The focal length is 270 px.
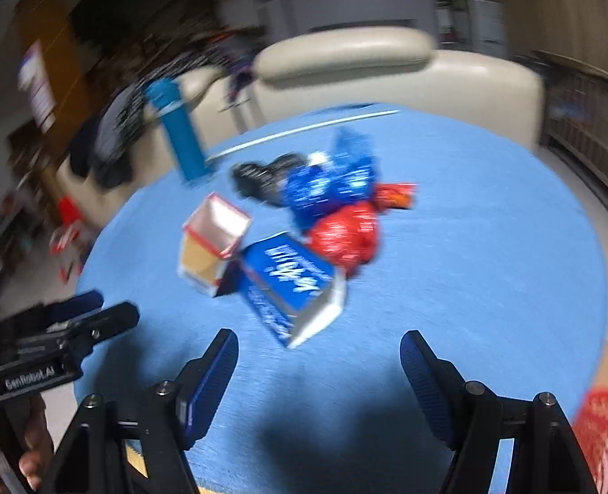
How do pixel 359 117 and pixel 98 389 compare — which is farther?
pixel 359 117

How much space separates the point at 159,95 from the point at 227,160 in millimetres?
230

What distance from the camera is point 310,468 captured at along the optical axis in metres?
0.132

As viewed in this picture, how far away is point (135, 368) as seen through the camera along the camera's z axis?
213 millimetres

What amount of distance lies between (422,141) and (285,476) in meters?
0.548

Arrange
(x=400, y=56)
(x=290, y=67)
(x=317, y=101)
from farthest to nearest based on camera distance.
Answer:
(x=317, y=101) → (x=290, y=67) → (x=400, y=56)

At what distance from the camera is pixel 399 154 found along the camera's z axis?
0.431 metres

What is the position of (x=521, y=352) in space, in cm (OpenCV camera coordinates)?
(16.6, 7.9, 14.8)

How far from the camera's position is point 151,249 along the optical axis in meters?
0.368

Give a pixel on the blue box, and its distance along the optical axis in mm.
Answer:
[290, 279], 209 mm

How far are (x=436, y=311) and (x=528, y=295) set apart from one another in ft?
0.311

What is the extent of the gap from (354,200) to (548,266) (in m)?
0.220

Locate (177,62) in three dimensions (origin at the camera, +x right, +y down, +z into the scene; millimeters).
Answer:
(-495, -717, 798)

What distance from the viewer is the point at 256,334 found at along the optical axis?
0.222 metres

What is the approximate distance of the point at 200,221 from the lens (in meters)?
0.227

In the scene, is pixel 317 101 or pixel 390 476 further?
pixel 317 101

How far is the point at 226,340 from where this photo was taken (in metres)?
0.103

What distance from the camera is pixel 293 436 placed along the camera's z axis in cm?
15.1
